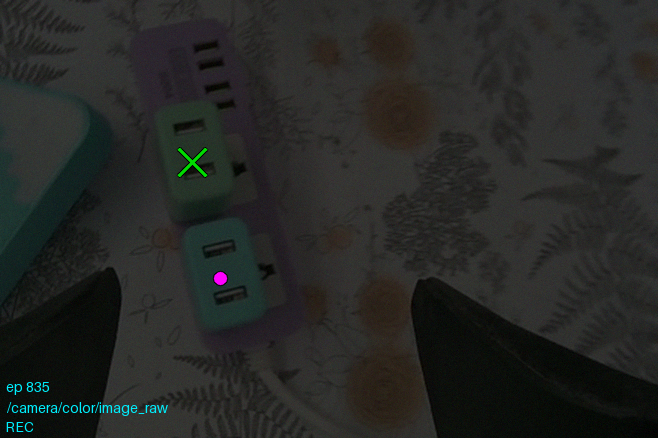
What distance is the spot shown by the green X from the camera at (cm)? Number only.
22.6
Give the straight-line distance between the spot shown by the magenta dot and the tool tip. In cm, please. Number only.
7.3
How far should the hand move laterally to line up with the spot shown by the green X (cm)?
2.9 left
